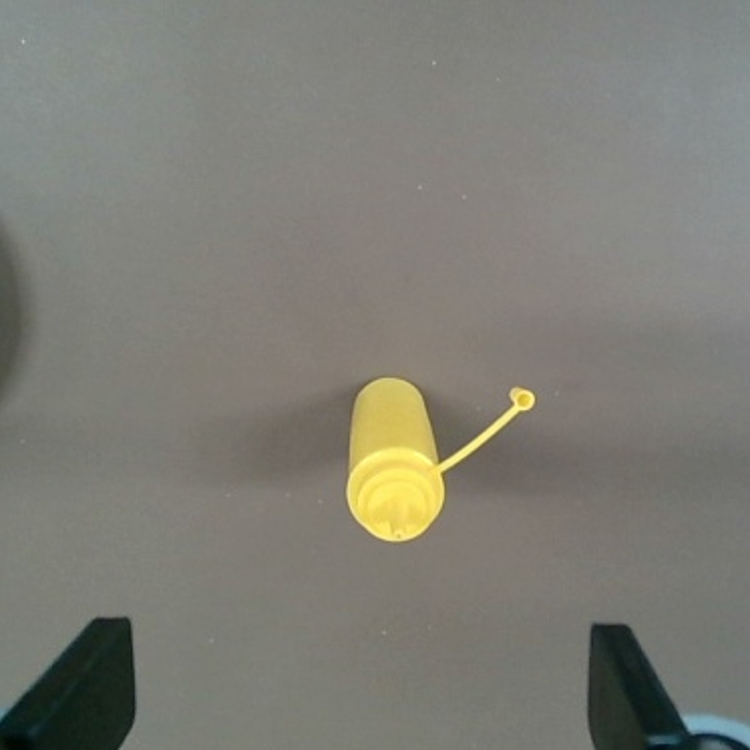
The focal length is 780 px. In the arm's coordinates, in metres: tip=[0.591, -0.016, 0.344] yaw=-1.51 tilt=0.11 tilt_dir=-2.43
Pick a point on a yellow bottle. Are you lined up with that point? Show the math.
Yellow bottle: pixel (389, 467)
Going straight down, the gripper lands at: (359, 341)
Error right in the picture ≈ 0.012 m
Error up in the picture ≈ -0.035 m
Picture right, in the arm's axes = (cos(yaw), sin(yaw)) = (cos(-1.51), sin(-1.51)) = (0.061, -0.998)
Picture up, in the arm's axes = (-sin(yaw), cos(yaw)) = (0.998, 0.061)
Move = error right × picture right + error up × picture up = 0.012 × (0.061, -0.998) + (-0.035) × (0.998, 0.061) = (-0.034, -0.014) m
Target = tip + move = (0.591, -0.016) + (-0.034, -0.014) = (0.557, -0.030) m
Distance to move = √((-0.034)² + (-0.014)²) = 0.037 m
Lined up (within 0.02 m)? 0.037 ≥ 0.02, so no
